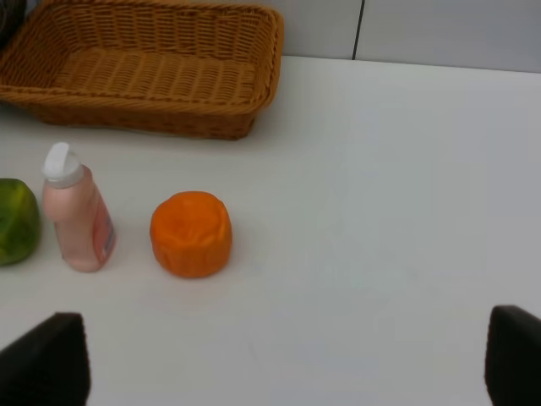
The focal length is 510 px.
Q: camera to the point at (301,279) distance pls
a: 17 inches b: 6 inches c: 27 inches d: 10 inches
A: a
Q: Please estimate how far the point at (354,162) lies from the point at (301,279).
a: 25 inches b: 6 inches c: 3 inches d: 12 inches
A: b
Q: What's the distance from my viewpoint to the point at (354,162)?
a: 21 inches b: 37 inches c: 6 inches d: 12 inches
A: a
